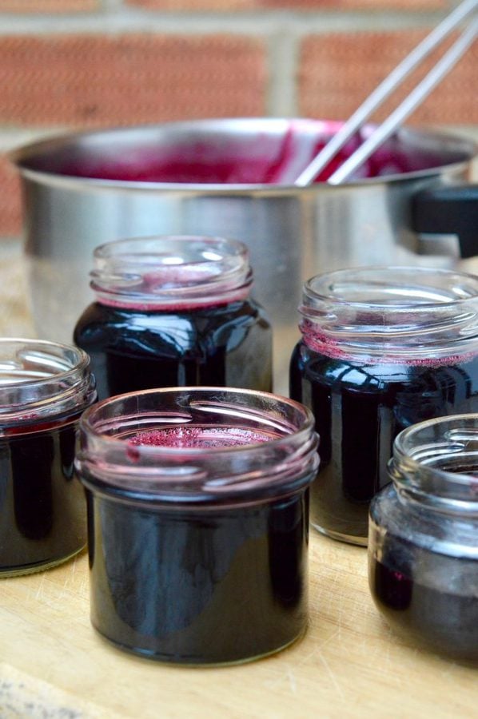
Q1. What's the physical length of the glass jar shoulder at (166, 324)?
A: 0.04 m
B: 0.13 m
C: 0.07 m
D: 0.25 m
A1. C: 0.07 m

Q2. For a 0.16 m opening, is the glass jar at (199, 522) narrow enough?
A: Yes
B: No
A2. A: Yes

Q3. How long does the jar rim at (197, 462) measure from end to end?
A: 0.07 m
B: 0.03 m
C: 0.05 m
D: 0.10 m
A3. A: 0.07 m

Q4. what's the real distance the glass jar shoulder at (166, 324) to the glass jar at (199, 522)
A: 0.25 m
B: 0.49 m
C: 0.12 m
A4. C: 0.12 m

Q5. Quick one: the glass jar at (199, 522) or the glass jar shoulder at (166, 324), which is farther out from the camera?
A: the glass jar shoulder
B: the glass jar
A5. A: the glass jar shoulder

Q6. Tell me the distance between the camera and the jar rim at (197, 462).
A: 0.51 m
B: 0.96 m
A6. A: 0.51 m

